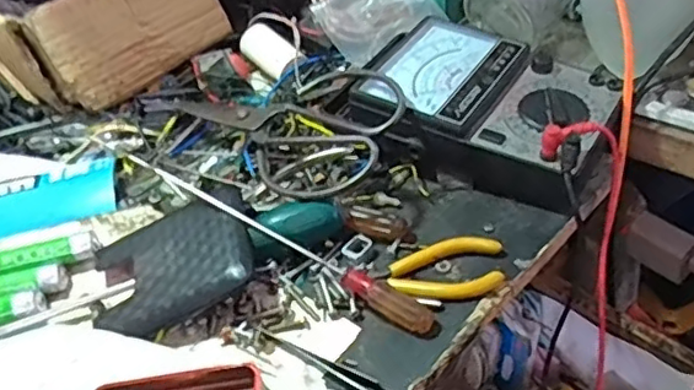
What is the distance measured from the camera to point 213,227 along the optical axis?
435 mm

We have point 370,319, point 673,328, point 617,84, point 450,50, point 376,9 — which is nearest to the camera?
point 370,319

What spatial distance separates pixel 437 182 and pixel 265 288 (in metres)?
0.133

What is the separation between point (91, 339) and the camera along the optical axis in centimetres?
41.4

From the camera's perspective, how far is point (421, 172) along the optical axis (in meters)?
0.473

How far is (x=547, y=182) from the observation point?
0.420 metres

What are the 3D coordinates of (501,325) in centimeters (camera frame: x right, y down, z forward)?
(11.4, 9.6, 50.8)

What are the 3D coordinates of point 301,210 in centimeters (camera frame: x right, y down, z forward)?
(-2.7, 0.9, 43.1)

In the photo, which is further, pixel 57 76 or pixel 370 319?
pixel 57 76

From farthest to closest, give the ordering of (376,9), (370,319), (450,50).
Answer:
(376,9)
(450,50)
(370,319)

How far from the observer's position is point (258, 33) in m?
0.585

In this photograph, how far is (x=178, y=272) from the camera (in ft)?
1.373

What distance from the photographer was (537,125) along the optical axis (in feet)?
1.432

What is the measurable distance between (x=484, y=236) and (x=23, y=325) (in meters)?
0.280

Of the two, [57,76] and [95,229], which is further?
[57,76]

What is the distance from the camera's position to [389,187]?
1.562ft

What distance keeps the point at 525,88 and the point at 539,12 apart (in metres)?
0.161

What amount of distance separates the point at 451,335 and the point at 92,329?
0.205 meters

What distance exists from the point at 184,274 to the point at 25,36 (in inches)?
9.48

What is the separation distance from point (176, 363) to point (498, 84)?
265 millimetres

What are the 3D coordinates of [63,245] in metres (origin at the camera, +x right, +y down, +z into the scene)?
(-0.176, 0.031, 0.461)

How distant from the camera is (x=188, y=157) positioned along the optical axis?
0.532 metres
